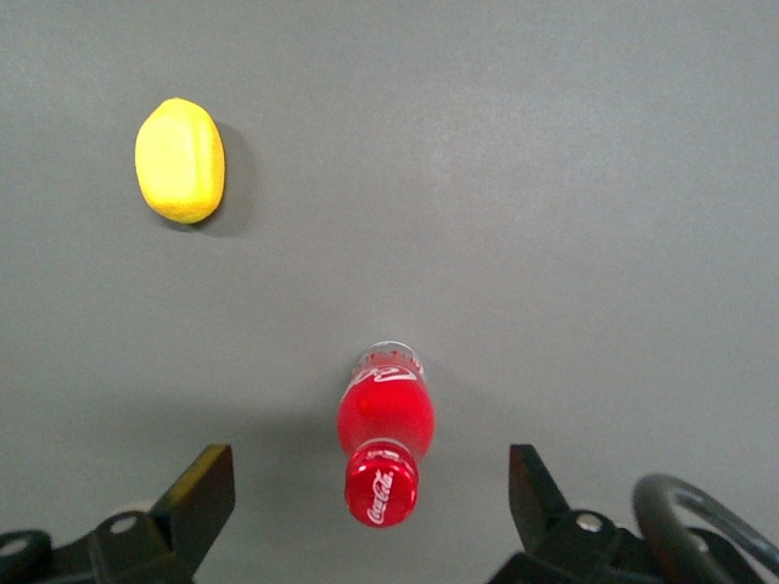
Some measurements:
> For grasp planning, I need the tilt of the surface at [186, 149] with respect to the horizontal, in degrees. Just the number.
16
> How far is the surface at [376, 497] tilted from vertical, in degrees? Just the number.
85
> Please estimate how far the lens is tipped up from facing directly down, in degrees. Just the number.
4
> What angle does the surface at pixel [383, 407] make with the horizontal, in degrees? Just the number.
67
